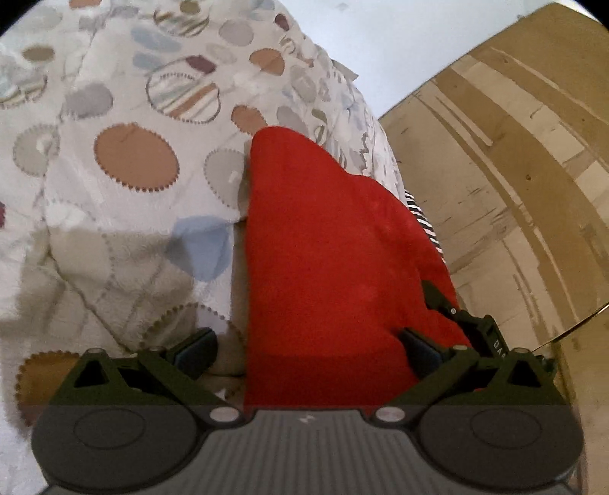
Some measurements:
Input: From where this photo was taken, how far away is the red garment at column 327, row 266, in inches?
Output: About 6.3 inches.
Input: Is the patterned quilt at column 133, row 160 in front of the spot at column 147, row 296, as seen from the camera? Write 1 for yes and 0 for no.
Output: 0
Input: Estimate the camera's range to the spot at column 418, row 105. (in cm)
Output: About 117.0 centimetres.
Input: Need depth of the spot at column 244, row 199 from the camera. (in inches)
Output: About 8.2 inches.
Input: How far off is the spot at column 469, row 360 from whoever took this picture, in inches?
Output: About 3.3 inches.
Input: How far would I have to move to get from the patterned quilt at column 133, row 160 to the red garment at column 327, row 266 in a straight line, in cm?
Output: About 13.9 centimetres.
